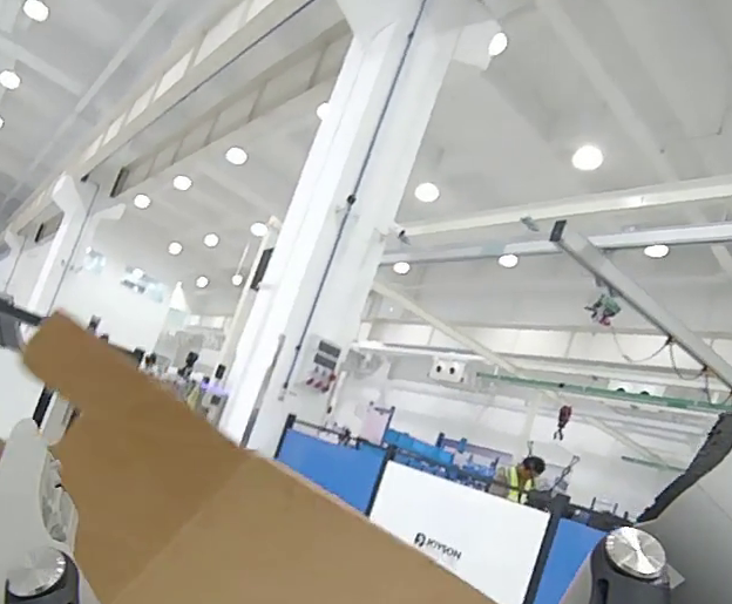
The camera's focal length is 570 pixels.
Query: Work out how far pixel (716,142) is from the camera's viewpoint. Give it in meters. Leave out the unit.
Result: 4.22
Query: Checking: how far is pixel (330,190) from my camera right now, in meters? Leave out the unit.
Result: 3.73
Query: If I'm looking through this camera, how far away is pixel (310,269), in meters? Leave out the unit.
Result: 3.72
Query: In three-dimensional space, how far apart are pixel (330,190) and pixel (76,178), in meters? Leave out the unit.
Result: 4.28
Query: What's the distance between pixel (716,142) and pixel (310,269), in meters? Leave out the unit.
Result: 3.07
